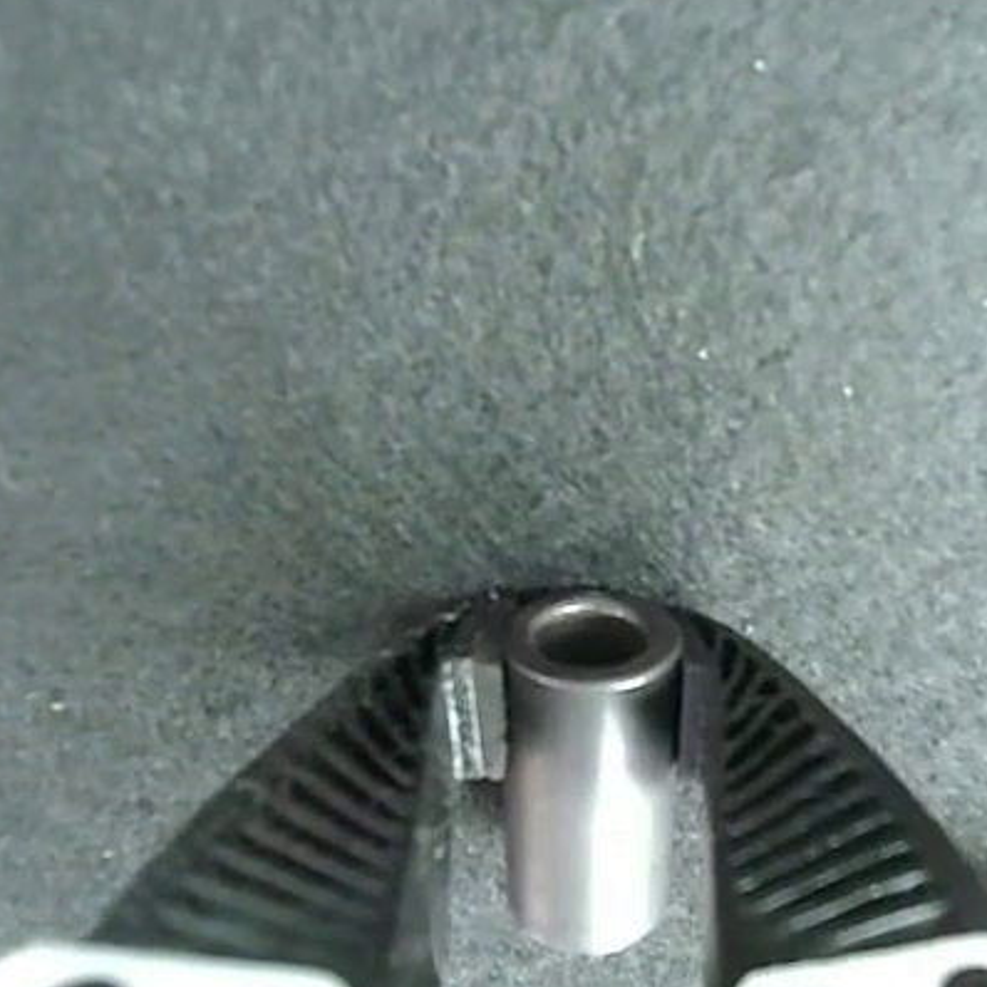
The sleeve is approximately 18mm in width.
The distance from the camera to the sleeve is 118mm.
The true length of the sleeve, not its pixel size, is 41mm.
